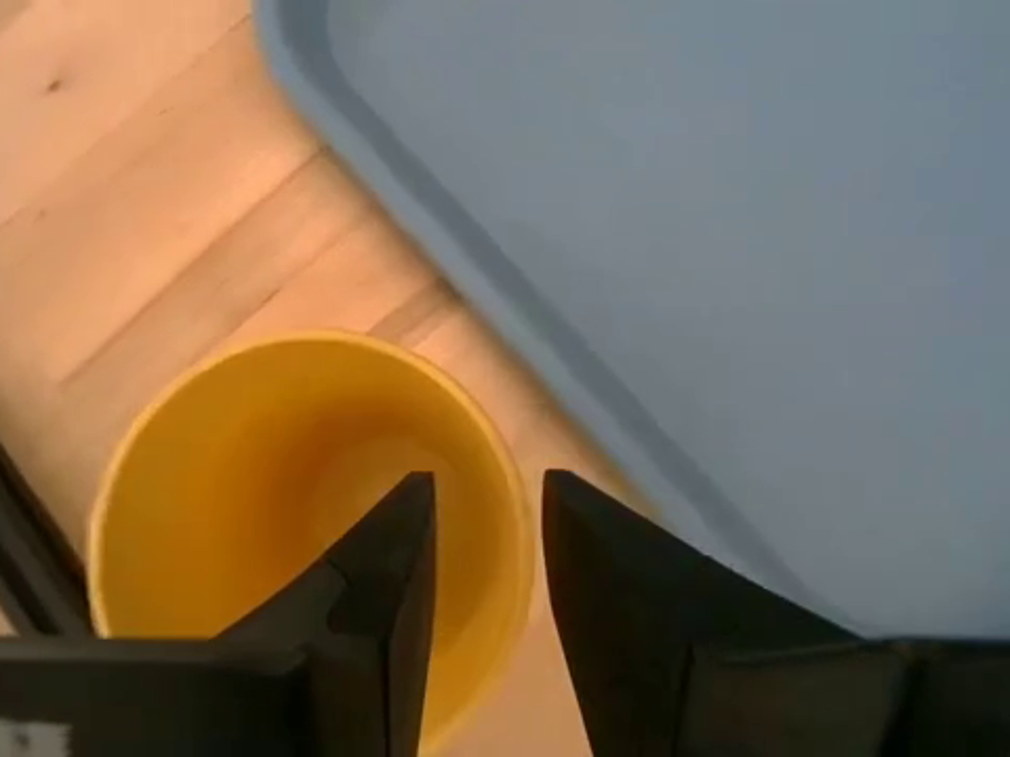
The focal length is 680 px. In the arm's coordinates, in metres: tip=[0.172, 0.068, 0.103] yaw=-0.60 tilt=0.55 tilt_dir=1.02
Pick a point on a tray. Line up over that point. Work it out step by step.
Tray: at (739, 196)
Spot straight below the gripper: (459, 514)
Offset right in the image ≈ 0.094 m
Offset up in the image ≈ 0.105 m
Image right, in the arm's axes = (cos(yaw), sin(yaw)) = (cos(-0.60), sin(-0.60)) = (0.825, -0.565)
Image up, in the arm's axes = (-sin(yaw), cos(yaw)) = (0.565, 0.825)
Move = offset right * image right + offset up * image up = 0.094 * (0.825, -0.565) + 0.105 * (0.565, 0.825) = (0.137, 0.034) m
New position = tip + move = (0.172, 0.068) + (0.137, 0.034) = (0.309, 0.102) m
Length of the move = sqrt(0.137^2 + 0.034^2) = 0.141 m
Lined up before moving (within 0.02 m)? 0.141 >= 0.02, so no
